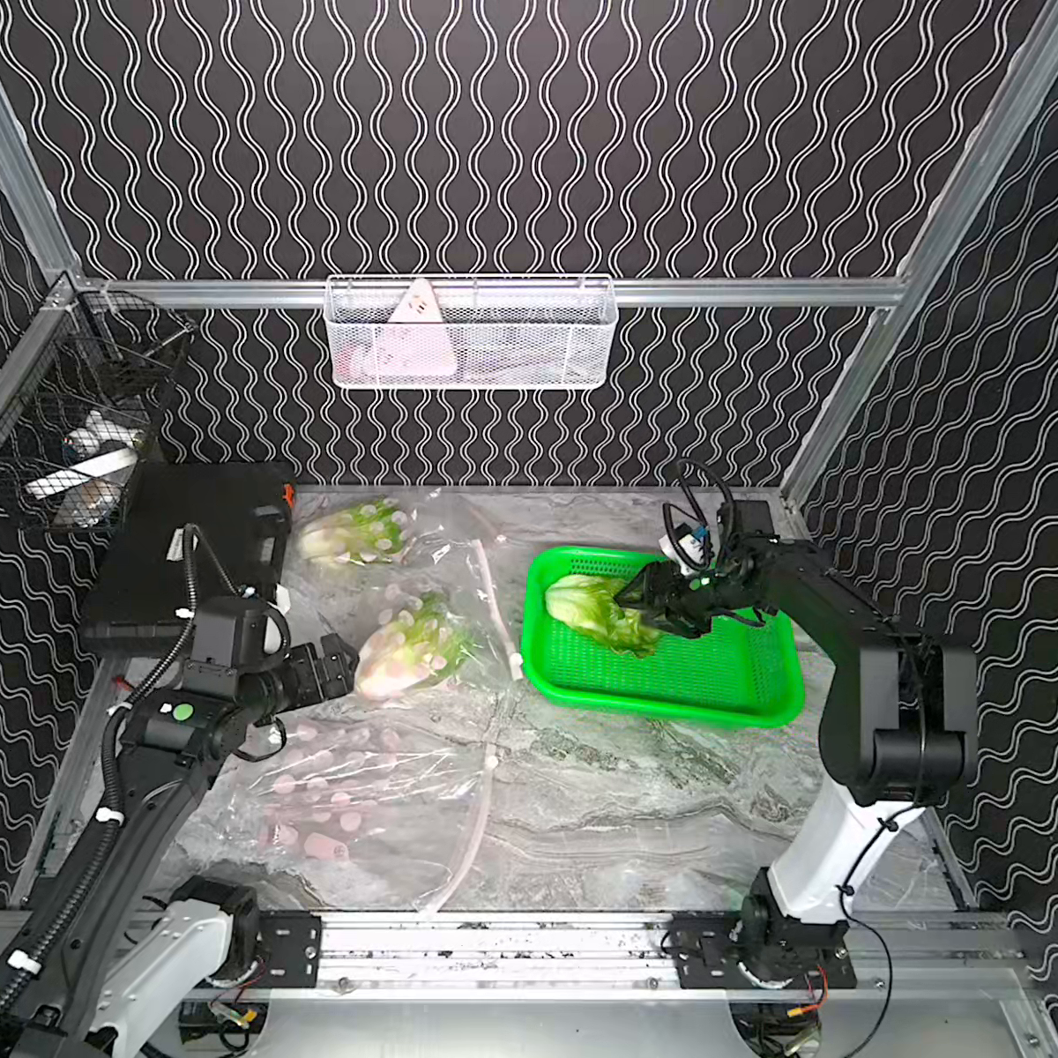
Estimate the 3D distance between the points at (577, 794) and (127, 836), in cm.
58.9
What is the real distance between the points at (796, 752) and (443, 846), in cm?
50.6
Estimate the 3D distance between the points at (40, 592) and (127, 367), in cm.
34.4
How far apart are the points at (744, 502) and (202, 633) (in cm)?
63.7
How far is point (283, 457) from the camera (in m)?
1.22
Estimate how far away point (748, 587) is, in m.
0.74
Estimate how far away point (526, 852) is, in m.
0.83
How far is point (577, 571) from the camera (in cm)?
103.8
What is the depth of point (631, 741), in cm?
92.8
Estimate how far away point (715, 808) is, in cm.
87.0
